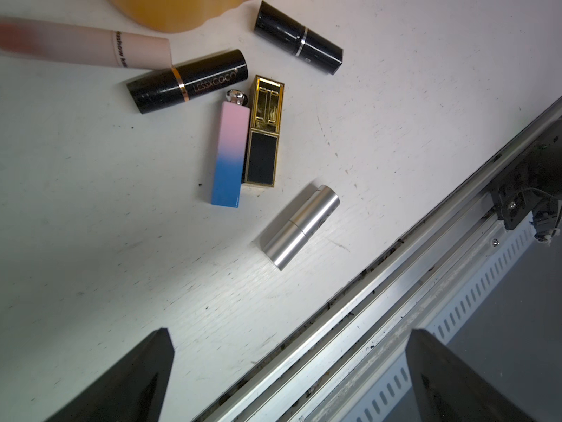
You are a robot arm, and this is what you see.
[request] Say how far the tool tip is from the pale pink tube at (137, 47). A rough figure will do.
[reply] 18 centimeters.
